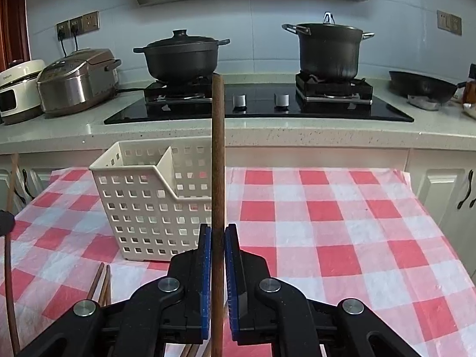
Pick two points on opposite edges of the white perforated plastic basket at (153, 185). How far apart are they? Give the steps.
Physical size ~ 16.0 cm
Opposite edges: (149, 139), (156, 260)
Apparent size = sqrt((156 - 149)**2 + (260 - 139)**2) = 121 px
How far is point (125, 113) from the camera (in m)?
0.696
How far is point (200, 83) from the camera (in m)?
0.753
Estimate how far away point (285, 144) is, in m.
0.526
